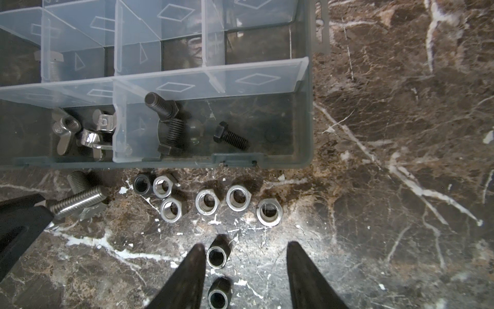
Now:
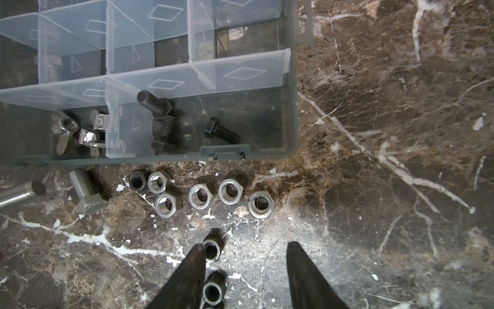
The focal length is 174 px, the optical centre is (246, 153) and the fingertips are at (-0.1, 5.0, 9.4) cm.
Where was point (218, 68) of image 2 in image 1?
[230, 73]
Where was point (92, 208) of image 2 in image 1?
[91, 212]
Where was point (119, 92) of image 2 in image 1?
[127, 94]
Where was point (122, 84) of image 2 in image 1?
[130, 85]
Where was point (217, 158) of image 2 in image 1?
[227, 165]
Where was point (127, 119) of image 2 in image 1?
[133, 120]
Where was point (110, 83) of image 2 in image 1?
[118, 84]
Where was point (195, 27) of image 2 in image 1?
[208, 32]
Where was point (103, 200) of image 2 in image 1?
[104, 203]
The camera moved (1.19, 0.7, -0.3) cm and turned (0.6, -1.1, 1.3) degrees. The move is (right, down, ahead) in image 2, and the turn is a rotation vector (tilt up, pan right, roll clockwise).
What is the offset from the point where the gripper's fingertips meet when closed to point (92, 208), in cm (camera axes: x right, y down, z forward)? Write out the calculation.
Same point in image 1: (91, 212)
Lens distortion: small
Without the rotation = (91, 212) rotated by (-0.6, 1.1, -1.3) degrees = (98, 216)
Shift in y = 216 − 208 = 8 px, too small to triangulate
Estimated depth ≈ 19.1 cm
Right of the camera ≈ -17.1 cm
Down from the camera ≈ 5.7 cm
From the fingertips = (right, down, depth) − fingertips = (-17.1, 5.7, 19.1) − (-0.1, 5.0, 9.4) = (-17.0, 0.7, 9.7) cm
Would closing now pinch that exact spot? no
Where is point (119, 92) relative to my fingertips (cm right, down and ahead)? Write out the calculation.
Same point in image 1: (127, 94)
Lens distortion: small
Without the rotation = (127, 94) rotated by (-0.6, 1.1, -1.3) degrees = (131, 99)
Shift in x = 131 − 119 = 12 px
Pixels from centre = 131 − 246 = -115 px
Depth = (focal length × move right − pixels from centre × move ahead) / shift = (174 × 1.19 − (-115) × (-0.3)) / 12 = (207.06 − 34.5) / 12 = 172.56 / 12 = 14.4 cm
Right of the camera ≈ -10.6 cm
Down from the camera ≈ -4.7 cm
From the fingertips = (right, down, depth) − fingertips = (-10.6, -4.7, 14.4) − (-0.1, 5.0, 9.4) = (-10.5, -9.7, 5.0) cm
Would closing now pinch that exact spot? no
